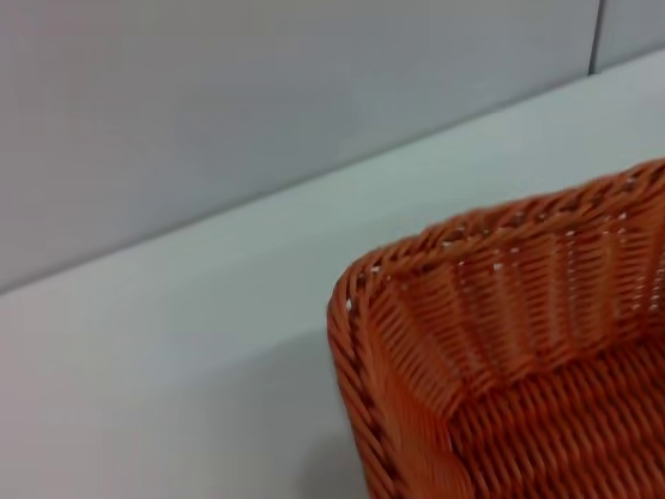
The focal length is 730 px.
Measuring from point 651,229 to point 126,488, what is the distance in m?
0.271

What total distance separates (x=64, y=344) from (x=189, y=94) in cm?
15.8

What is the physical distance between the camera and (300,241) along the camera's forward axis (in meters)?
0.436

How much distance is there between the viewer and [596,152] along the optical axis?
43.6 cm

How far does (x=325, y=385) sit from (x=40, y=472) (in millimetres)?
148

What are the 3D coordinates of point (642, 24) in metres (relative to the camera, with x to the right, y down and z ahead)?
(0.197, -0.143, 0.465)

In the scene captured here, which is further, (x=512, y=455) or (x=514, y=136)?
(x=514, y=136)

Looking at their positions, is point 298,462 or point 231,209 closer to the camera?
point 298,462

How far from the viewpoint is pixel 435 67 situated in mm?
433

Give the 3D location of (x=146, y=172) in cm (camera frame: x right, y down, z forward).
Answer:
(-10.5, -4.4, 41.5)

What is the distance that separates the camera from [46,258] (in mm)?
438

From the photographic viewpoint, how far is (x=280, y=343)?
394 mm

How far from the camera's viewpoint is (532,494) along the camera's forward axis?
0.317 metres

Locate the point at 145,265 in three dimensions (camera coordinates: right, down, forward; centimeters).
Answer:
(-11.3, 1.0, 44.4)

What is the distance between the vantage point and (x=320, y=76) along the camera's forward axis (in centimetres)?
40.8

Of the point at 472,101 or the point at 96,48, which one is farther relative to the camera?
the point at 472,101

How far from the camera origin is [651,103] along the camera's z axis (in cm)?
45.2

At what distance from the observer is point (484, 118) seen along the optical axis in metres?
0.472

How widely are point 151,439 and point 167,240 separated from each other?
0.432 feet

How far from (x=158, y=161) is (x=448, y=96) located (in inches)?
7.13

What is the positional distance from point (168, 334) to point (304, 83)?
15.9 cm
